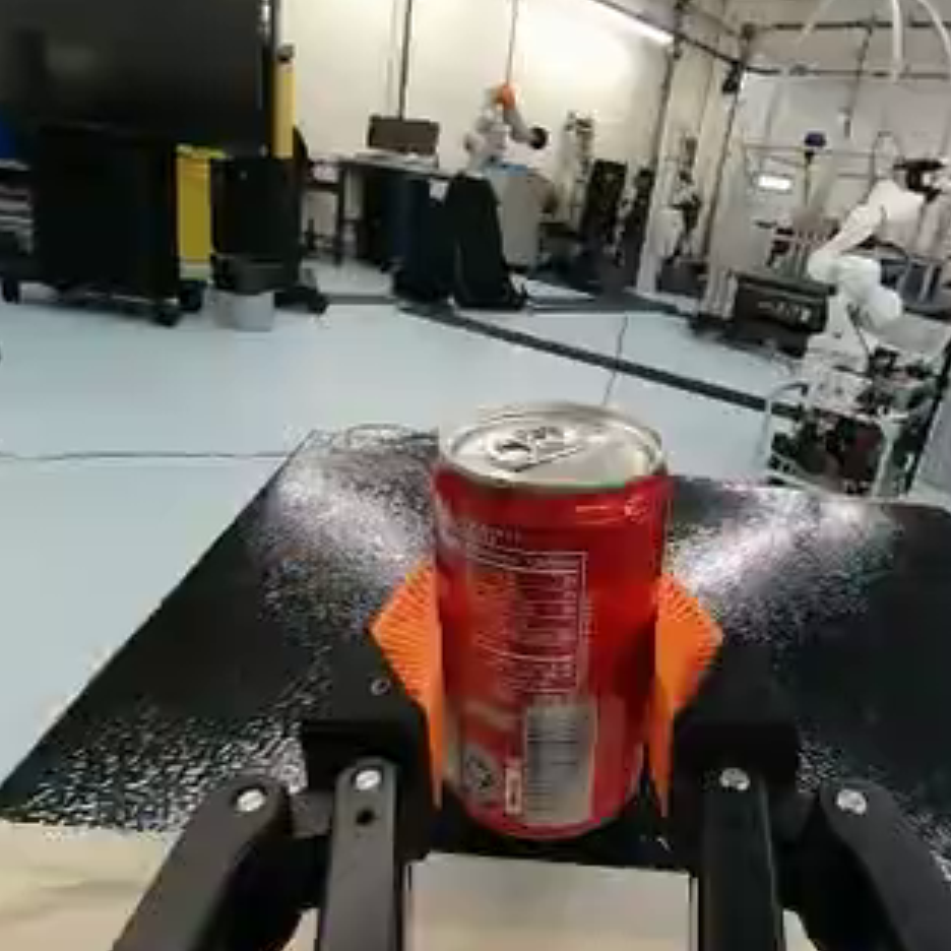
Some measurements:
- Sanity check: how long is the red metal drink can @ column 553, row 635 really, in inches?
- 4.3 inches.
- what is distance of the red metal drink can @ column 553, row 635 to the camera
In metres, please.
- 0.169 metres.
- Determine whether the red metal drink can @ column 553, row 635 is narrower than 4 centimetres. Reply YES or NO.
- NO.
